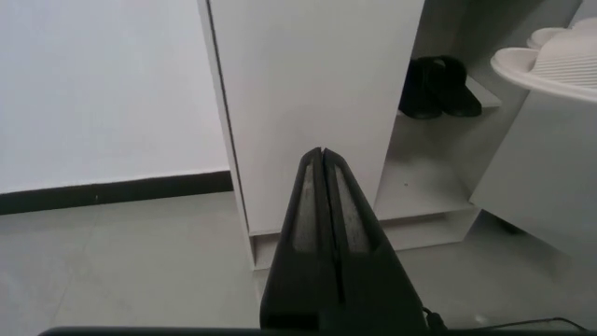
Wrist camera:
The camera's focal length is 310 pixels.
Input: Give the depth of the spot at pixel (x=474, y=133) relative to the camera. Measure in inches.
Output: 26.3 inches.
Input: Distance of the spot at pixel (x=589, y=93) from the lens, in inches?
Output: 9.2 inches.
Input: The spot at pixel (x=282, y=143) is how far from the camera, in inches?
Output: 17.6 inches.
